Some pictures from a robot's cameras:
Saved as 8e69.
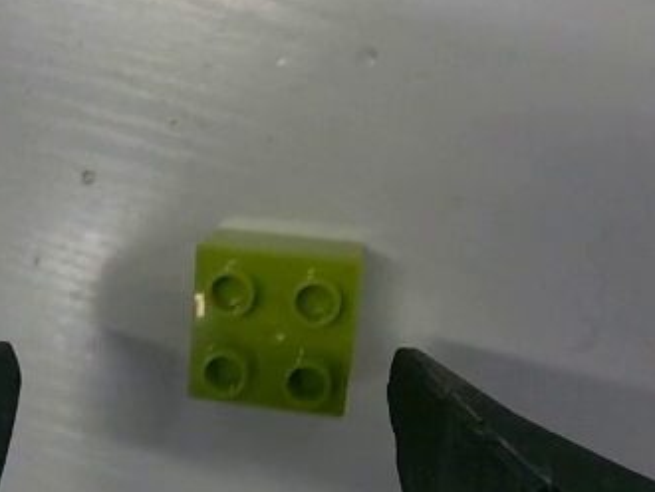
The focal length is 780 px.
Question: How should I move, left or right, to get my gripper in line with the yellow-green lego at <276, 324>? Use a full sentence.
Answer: Relative to the gripper, the yellow-green lego at <276, 324> is on the right.

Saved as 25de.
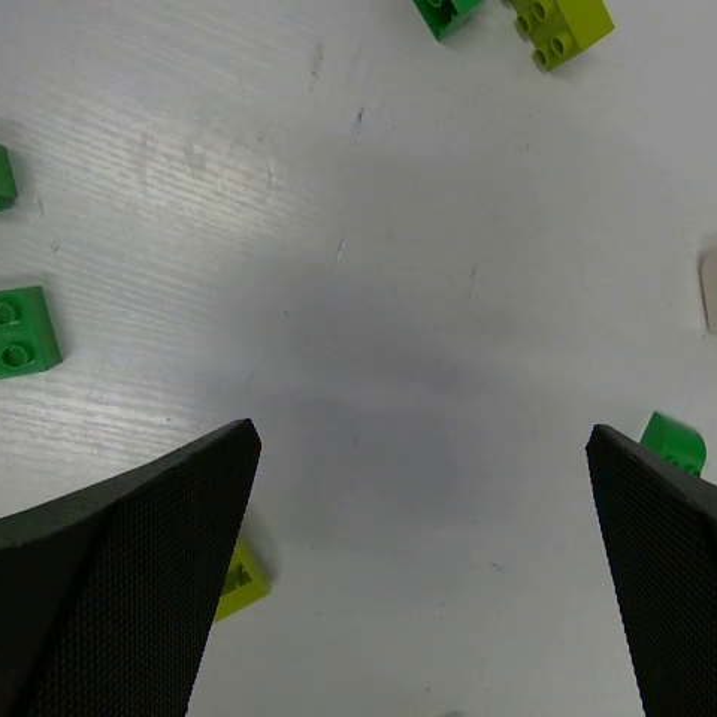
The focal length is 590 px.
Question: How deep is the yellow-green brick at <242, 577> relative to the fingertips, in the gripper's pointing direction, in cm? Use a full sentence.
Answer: Projected onto the approach axis, the distance from the fingertips to the yellow-green brick at <242, 577> comes to 0.7 cm.

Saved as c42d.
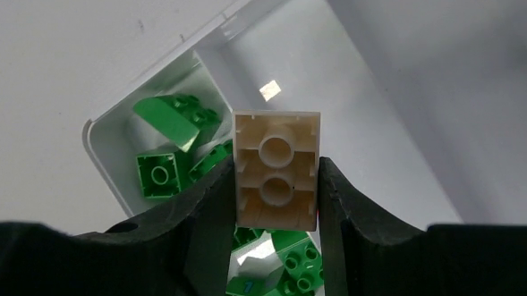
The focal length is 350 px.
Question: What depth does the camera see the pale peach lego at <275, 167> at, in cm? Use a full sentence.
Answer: The picture puts the pale peach lego at <275, 167> at a depth of 13.4 cm.

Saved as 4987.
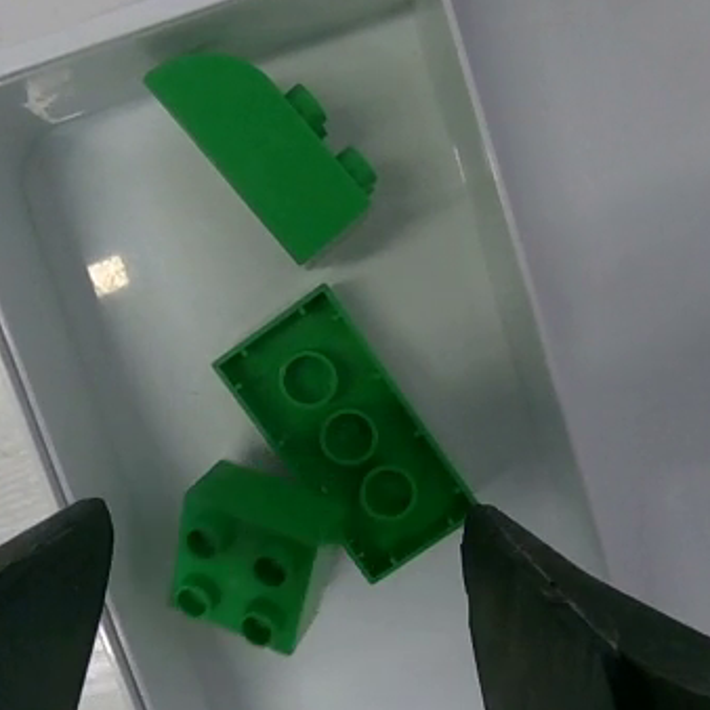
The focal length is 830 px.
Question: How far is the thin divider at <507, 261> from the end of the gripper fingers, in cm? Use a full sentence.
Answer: Measured from the fingertips, the thin divider at <507, 261> is 7.3 cm away.

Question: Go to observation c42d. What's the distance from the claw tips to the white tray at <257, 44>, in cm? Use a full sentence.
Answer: Distance from the claw tips to the white tray at <257, 44> is estimated at 11.0 cm.

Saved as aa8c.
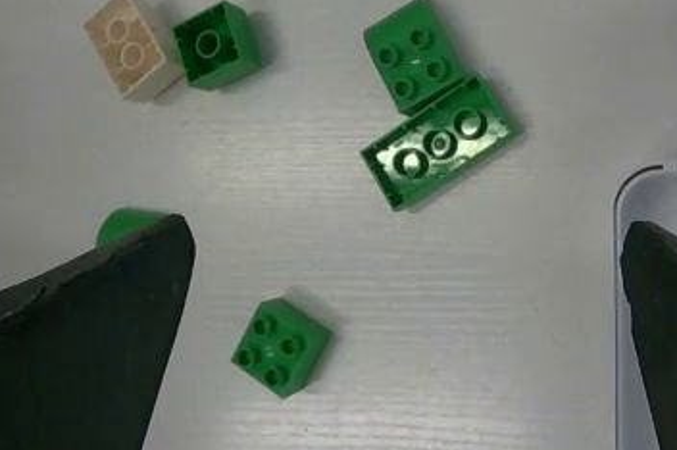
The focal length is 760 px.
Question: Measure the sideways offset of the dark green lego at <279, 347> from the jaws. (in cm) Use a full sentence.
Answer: Seen from the wrist camera, the dark green lego at <279, 347> is offset from the fingertips by 6.1 cm left.

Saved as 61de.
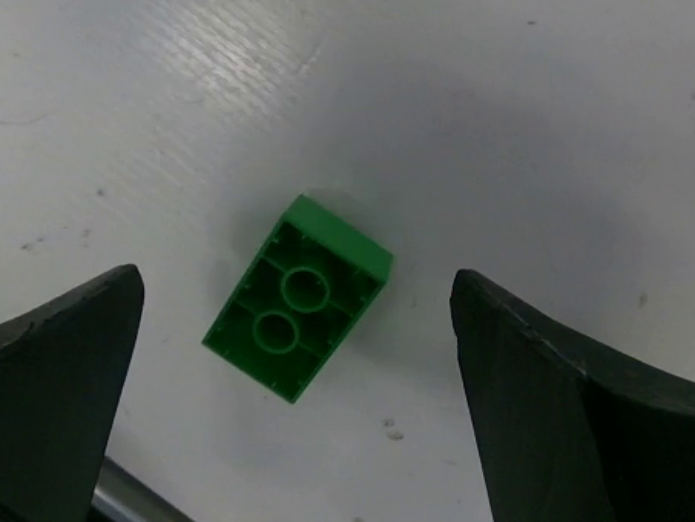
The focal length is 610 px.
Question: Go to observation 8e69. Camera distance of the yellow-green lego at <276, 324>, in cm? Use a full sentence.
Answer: The estimated depth of the yellow-green lego at <276, 324> from the camera is 15.0 cm.

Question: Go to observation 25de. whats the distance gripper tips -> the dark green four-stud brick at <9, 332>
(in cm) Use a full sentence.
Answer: Measured at the fingertips, my distance to the dark green four-stud brick at <9, 332> is 16.8 cm.

